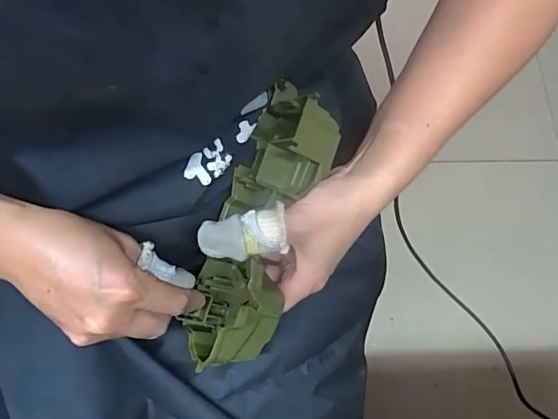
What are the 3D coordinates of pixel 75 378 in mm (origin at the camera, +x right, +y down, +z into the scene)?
(-152, 126, 333)

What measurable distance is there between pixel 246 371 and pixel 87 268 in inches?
5.26

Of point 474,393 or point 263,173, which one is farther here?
point 474,393

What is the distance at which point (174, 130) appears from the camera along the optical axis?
242mm

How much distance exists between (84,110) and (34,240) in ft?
0.265

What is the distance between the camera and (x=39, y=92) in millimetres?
201

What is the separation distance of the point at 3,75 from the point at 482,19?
272mm

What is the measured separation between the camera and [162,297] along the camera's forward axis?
10.05 inches

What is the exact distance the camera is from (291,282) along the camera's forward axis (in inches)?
11.51

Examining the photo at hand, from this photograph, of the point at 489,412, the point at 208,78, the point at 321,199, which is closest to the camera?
the point at 208,78

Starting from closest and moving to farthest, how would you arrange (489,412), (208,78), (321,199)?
(208,78), (321,199), (489,412)

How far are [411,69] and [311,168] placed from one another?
9.9 centimetres

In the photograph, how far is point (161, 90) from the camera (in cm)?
21.3

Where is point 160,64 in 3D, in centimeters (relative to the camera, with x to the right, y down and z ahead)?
(-5.2, -6.4, 19.7)

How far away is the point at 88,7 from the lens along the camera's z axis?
17.1 centimetres

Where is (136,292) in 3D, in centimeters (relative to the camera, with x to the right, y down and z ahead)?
(-7.7, 4.5, 24.1)

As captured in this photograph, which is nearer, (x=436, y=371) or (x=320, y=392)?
(x=320, y=392)

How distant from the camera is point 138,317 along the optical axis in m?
0.259

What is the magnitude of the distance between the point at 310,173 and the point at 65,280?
0.159 m

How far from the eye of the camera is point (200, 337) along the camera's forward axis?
0.980 ft

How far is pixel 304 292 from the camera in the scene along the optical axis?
0.293m

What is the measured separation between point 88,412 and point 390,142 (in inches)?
11.45

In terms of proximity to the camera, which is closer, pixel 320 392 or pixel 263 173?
pixel 263 173
